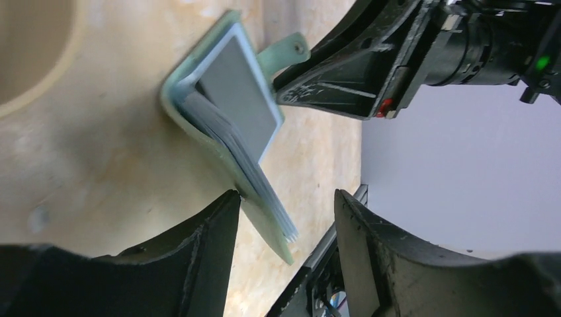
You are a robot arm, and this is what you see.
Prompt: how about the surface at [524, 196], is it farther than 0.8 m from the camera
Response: no

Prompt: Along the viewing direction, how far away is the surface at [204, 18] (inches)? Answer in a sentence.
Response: The distance between the lens and the surface at [204, 18] is 7.0 in.

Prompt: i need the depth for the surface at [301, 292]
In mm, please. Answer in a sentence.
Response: The distance between the lens and the surface at [301, 292] is 349 mm.

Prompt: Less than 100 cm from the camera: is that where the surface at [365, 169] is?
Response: yes

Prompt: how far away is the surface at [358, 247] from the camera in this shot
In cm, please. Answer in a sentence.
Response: From where the picture was taken, the surface at [358, 247] is about 9.7 cm away.

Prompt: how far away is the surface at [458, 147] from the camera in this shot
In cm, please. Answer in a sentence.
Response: The range from the camera to the surface at [458, 147] is 61.9 cm.

